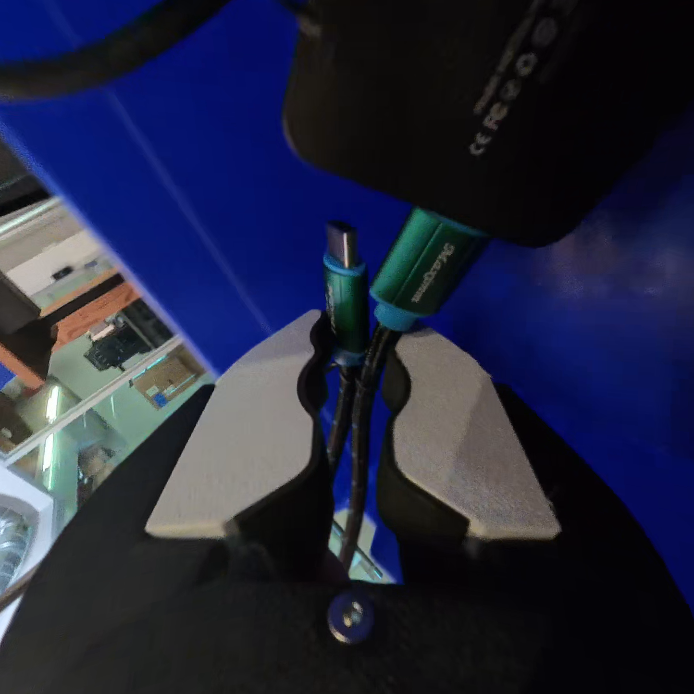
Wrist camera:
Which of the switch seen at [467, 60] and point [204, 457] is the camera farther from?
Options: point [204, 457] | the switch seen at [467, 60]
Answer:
point [204, 457]
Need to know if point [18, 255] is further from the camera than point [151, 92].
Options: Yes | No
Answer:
Yes
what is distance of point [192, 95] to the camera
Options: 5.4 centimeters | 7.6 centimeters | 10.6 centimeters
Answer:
10.6 centimeters
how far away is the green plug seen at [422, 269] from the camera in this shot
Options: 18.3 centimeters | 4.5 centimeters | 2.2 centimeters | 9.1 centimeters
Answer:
9.1 centimeters
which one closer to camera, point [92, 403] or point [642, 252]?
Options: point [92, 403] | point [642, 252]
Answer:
point [642, 252]
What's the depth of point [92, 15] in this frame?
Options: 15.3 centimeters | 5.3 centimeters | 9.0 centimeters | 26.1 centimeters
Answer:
9.0 centimeters
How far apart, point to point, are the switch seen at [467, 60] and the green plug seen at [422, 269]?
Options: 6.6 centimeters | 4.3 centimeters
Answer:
4.3 centimeters
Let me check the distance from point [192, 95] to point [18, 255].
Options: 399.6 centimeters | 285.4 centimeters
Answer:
399.6 centimeters
